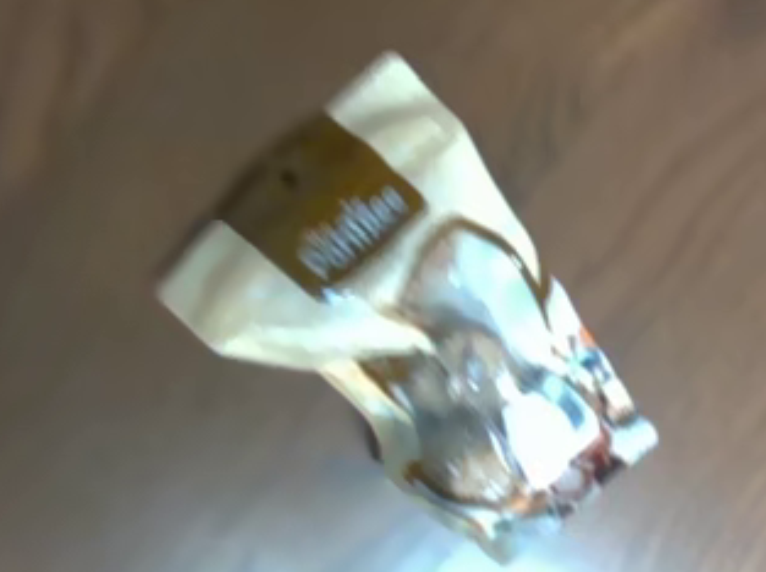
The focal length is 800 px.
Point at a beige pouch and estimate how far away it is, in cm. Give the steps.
Location: (419, 326)
Edges: (263, 152), (557, 521)
Size in pixels = √((557 − 263)² + (521 − 152)²) = 472 px
Real size ≈ 22.2 cm
Depth = focal length × real size ÷ size in pixels = 800 × 22.2 ÷ 472 = 37.6 cm
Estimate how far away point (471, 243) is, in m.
0.370
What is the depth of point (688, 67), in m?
0.402
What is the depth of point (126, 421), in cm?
36.1
